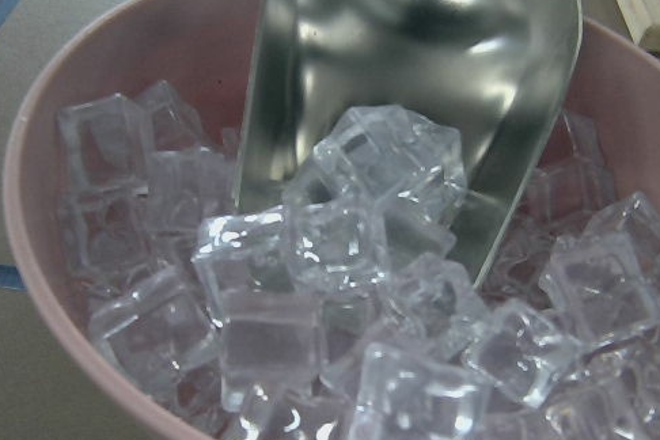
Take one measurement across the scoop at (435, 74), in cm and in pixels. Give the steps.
Physical span ≈ 10.0 cm
Opposite edges: (260, 22), (557, 111)
Apparent span = √((557 - 260)² + (111 - 22)²) = 310 px
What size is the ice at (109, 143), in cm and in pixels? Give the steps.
Physical span ≈ 2.6 cm
Opposite edges: (65, 152), (151, 136)
Apparent span = √((151 - 65)² + (152 - 136)²) = 87 px
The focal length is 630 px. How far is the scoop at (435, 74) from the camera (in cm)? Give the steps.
Depth = focal length · physical span / apparent span = 630 · 10.0 / 310 = 20.3 cm
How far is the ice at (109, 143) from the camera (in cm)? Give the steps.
Depth = focal length · physical span / apparent span = 630 · 2.6 / 87 = 18.8 cm
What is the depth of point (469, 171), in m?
0.214
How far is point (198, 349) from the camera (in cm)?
16.2
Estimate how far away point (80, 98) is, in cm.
18.5
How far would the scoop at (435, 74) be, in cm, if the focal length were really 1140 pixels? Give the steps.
Depth = focal length · physical span / apparent span = 1140 · 10.0 / 310 = 36.8 cm
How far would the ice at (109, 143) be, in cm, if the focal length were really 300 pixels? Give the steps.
Depth = focal length · physical span / apparent span = 300 · 2.6 / 87 = 9.0 cm
